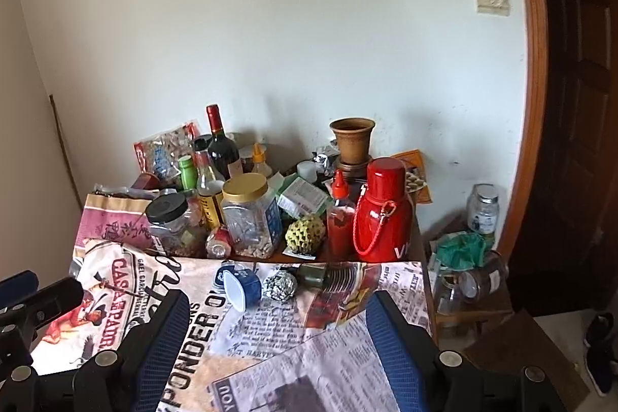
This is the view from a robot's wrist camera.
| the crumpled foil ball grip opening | 6.1 centimetres. |
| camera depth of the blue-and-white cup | 50.3 centimetres. |
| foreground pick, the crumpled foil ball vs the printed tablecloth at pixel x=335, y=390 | The printed tablecloth. |
